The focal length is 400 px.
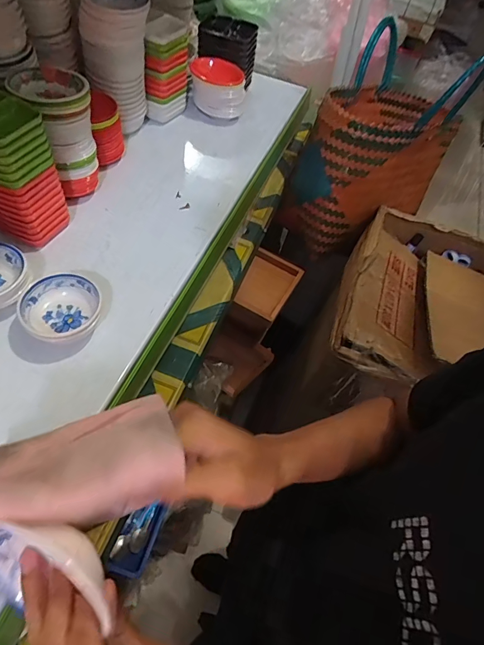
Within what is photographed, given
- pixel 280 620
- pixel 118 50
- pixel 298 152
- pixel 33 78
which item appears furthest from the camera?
pixel 298 152

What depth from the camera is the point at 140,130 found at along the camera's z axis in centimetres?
69.5

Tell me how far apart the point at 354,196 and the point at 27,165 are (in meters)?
0.598

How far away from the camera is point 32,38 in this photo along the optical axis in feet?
1.684

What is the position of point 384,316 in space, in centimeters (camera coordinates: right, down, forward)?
(25.4, -1.0, 73.4)

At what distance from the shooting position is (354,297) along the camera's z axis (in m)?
0.722

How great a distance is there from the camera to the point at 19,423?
404 mm

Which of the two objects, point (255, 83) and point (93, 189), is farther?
point (255, 83)

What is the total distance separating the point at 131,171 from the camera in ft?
2.073

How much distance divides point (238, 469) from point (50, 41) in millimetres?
617

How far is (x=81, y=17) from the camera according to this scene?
0.540 m

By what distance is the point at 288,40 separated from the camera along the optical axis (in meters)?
0.897

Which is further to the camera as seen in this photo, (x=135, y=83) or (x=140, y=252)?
(x=135, y=83)

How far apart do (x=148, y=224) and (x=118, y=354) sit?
208mm

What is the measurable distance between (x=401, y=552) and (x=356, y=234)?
0.704 m

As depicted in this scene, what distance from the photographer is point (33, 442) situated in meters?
0.329

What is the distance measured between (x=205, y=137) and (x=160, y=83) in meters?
0.118

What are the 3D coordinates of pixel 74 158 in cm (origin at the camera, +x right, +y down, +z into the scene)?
(-22.9, -22.4, 54.2)

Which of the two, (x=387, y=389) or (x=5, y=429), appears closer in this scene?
(x=5, y=429)

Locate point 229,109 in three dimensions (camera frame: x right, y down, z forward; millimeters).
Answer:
(-23, -380, 723)

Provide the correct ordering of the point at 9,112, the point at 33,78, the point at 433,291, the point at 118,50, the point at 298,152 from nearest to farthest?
the point at 9,112 < the point at 33,78 < the point at 118,50 < the point at 433,291 < the point at 298,152

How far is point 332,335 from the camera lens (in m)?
0.661

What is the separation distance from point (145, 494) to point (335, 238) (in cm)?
73.9
